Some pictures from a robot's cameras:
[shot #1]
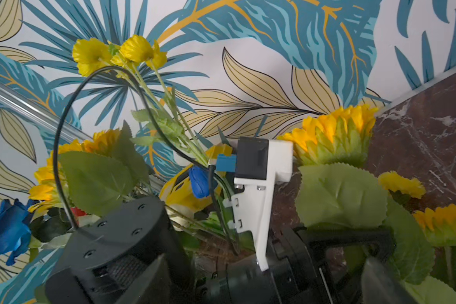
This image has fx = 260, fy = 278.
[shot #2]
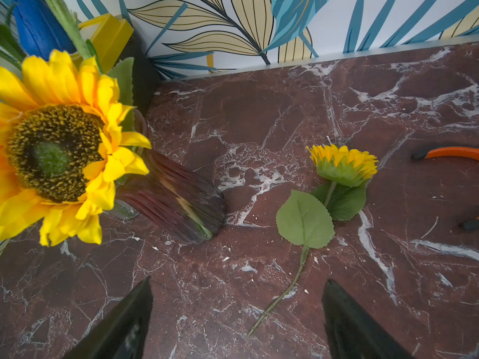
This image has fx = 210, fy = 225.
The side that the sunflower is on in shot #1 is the right.
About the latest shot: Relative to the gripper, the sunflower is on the right.
